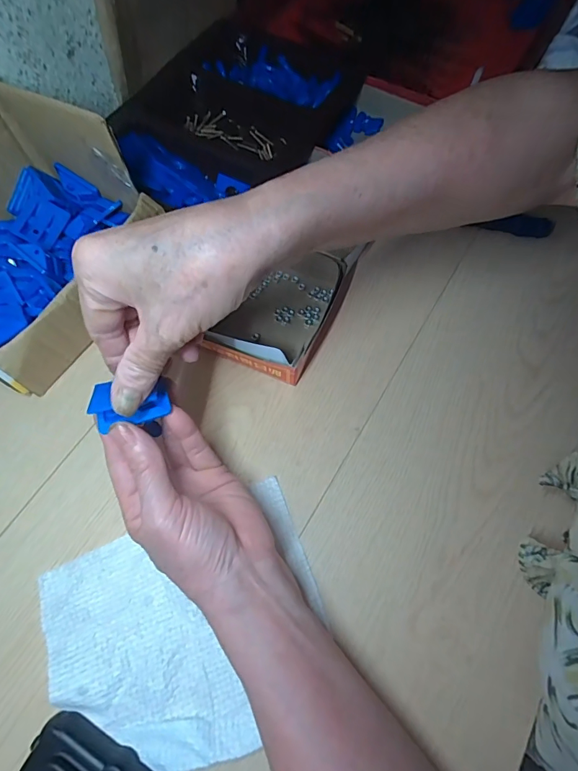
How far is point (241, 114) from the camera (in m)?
0.459
